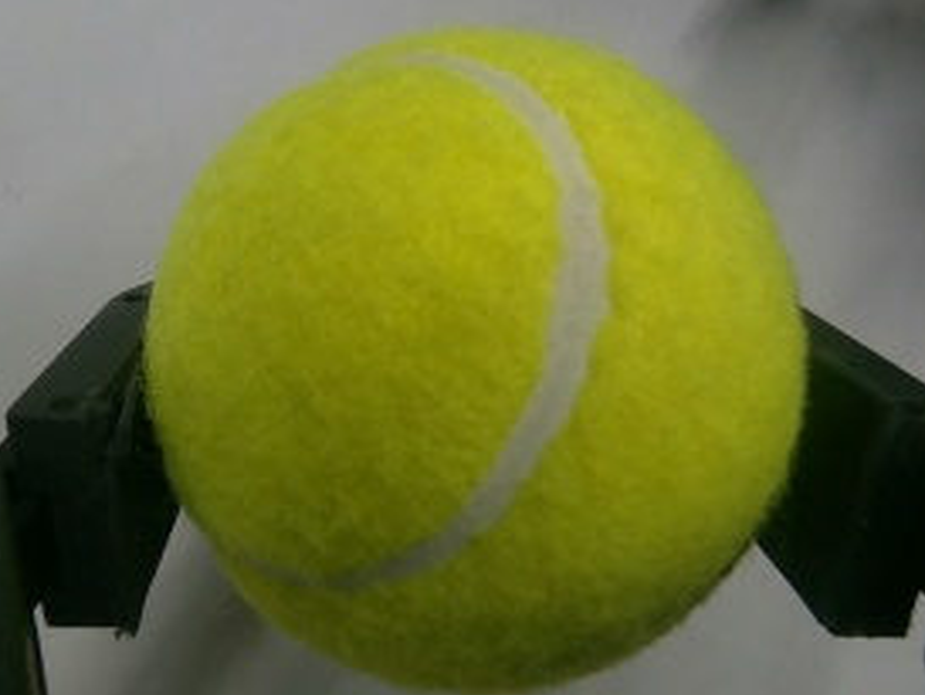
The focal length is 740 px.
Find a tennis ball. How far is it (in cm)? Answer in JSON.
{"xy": [479, 333], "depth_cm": 4.3}
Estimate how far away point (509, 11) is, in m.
0.21
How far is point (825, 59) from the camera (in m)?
0.23
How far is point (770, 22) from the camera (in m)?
0.23
